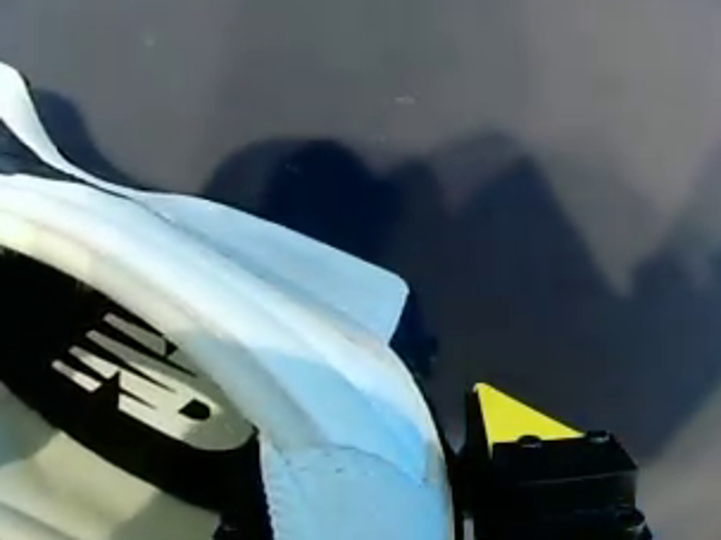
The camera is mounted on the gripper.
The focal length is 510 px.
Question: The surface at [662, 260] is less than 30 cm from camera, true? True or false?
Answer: True.

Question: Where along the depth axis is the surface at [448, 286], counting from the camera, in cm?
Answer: Approximately 19.6 cm.

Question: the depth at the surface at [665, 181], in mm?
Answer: Estimated at 194 mm.

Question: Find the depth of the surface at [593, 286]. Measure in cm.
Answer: Somewhere near 19.7 cm.

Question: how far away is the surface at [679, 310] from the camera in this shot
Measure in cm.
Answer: 19.9 cm from the camera.

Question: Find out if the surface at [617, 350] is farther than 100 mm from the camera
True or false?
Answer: True.

